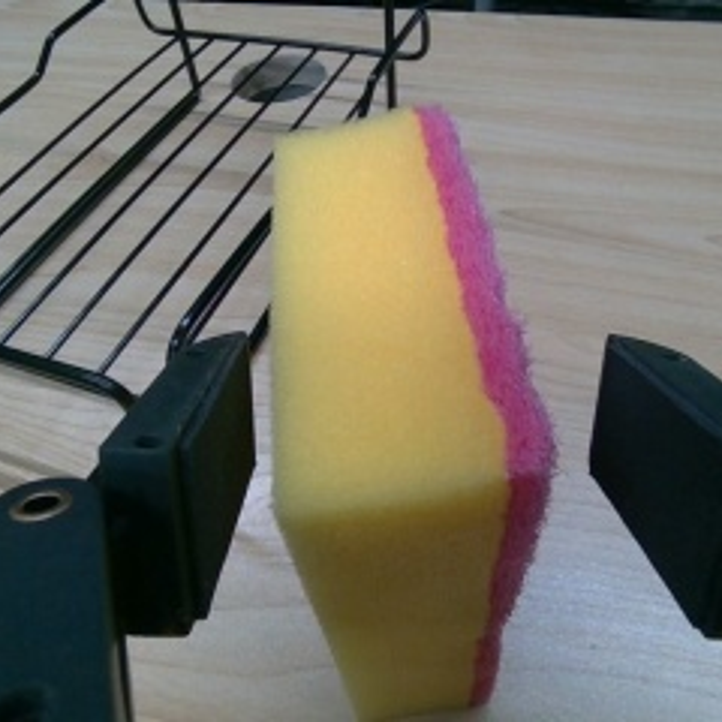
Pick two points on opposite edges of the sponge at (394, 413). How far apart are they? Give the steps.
Actual span ≈ 2.9 cm
Edge pixels: (276, 416), (544, 410)
Apparent span = √((544 - 276)² + (416 - 410)²) = 268 px
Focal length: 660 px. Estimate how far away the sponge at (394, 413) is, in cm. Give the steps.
Distance from the camera = focal length · actual span / apparent span = 660 · 2.9 / 268 = 7.1 cm
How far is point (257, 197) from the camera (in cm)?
27.5
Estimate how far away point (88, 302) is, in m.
0.241
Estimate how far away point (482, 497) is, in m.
0.066
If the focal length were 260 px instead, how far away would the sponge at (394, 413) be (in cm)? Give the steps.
Distance from the camera = focal length · actual span / apparent span = 260 · 2.9 / 268 = 2.8 cm
